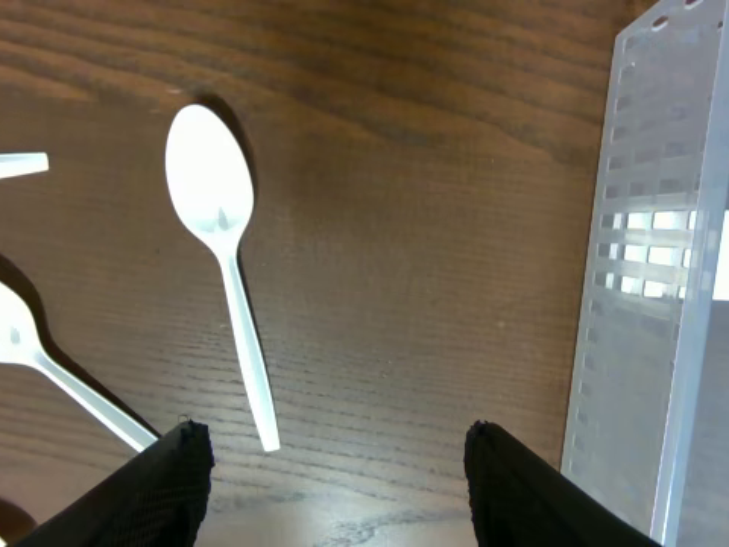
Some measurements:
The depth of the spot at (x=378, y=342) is 0.25 m.
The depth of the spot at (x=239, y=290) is 0.24 m.
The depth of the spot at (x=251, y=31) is 0.23 m.
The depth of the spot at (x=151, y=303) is 0.23 m.
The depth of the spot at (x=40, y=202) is 0.22 m.
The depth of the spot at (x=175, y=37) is 0.22 m.
